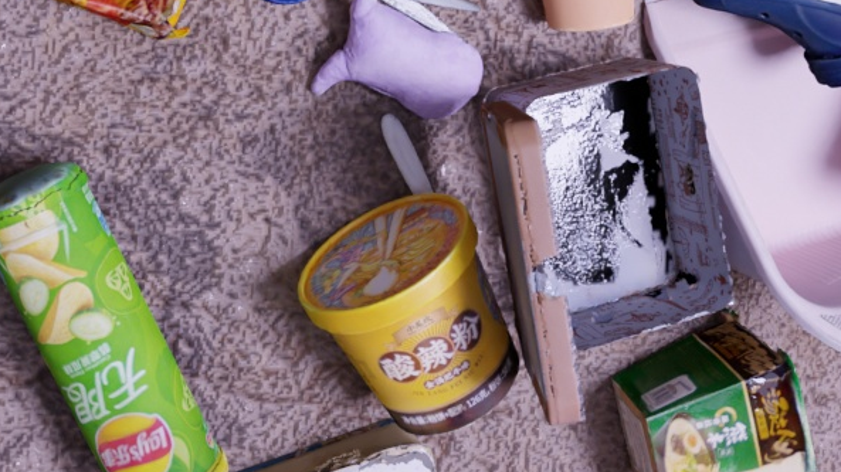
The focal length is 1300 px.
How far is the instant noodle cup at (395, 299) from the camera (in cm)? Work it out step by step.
Edges: (363, 213), (468, 424)
Physical size ≈ 15.0 cm
Apparent size = √((468 − 363)² + (424 − 213)²) = 236 px
Depth = focal length × physical size ÷ apparent size = 1300 × 15.0 ÷ 236 = 82.6 cm
